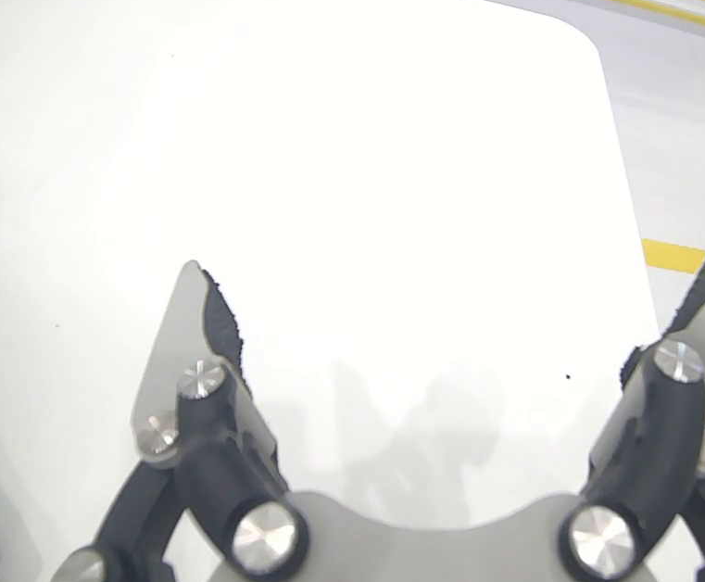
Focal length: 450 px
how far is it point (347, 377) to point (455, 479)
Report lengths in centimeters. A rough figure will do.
7 cm

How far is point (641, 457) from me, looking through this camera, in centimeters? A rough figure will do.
7 cm

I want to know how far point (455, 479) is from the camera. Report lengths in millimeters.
196 mm

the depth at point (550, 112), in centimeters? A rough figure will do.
31 cm

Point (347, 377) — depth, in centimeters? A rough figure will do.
22 cm

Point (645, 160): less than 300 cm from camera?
yep

